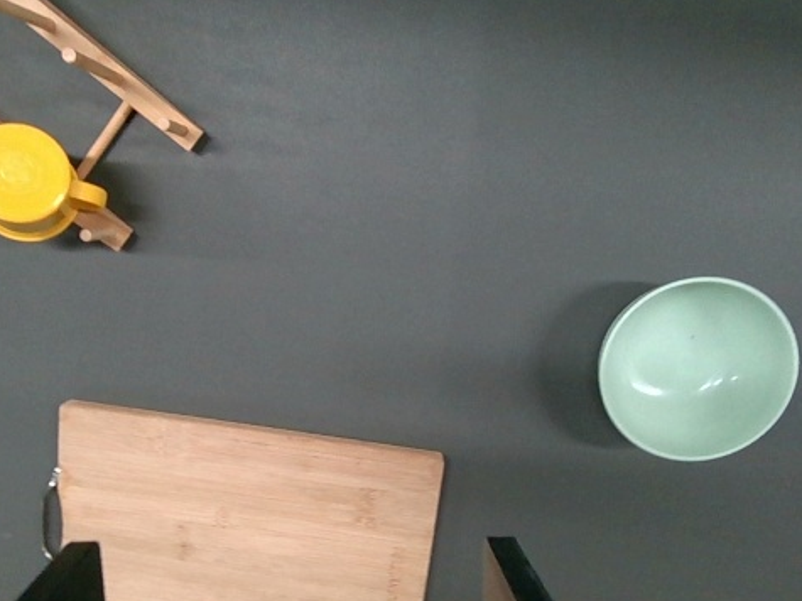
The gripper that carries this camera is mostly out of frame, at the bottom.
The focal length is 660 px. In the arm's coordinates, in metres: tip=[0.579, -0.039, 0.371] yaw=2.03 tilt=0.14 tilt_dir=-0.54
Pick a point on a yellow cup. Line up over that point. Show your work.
Yellow cup: at (26, 191)
Going straight down, the gripper lands at: (377, 335)
Error right in the picture ≈ -0.230 m
Error up in the picture ≈ 0.117 m
Picture right, in the arm's axes = (cos(yaw), sin(yaw)) = (cos(2.03), sin(2.03)) = (-0.443, 0.896)
Picture up, in the arm's axes = (-sin(yaw), cos(yaw)) = (-0.896, -0.443)
Move = error right * picture right + error up * picture up = -0.230 * (-0.443, 0.896) + 0.117 * (-0.896, -0.443) = (-0.003, -0.258) m
New position = tip + move = (0.579, -0.039) + (-0.003, -0.258) = (0.576, -0.297) m
Distance to move = sqrt((-0.003)^2 + (-0.258)^2) = 0.258 m
Already lined up (within 0.02 m)? 0.258 >= 0.02, so no
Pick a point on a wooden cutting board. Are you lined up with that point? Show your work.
Wooden cutting board: at (267, 551)
Going straight down, the gripper lands at: (377, 335)
Error right in the picture ≈ -0.098 m
Error up in the picture ≈ -0.188 m
Picture right, in the arm's axes = (cos(yaw), sin(yaw)) = (cos(2.03), sin(2.03)) = (-0.443, 0.896)
Picture up, in the arm's axes = (-sin(yaw), cos(yaw)) = (-0.896, -0.443)
Move = error right * picture right + error up * picture up = -0.098 * (-0.443, 0.896) + (-0.188) * (-0.896, -0.443) = (0.212, -0.005) m
New position = tip + move = (0.579, -0.039) + (0.212, -0.005) = (0.791, -0.044) m
Distance to move = sqrt(0.212^2 + (-0.005)^2) = 0.212 m
Lined up (within 0.02 m)? 0.212 >= 0.02, so no
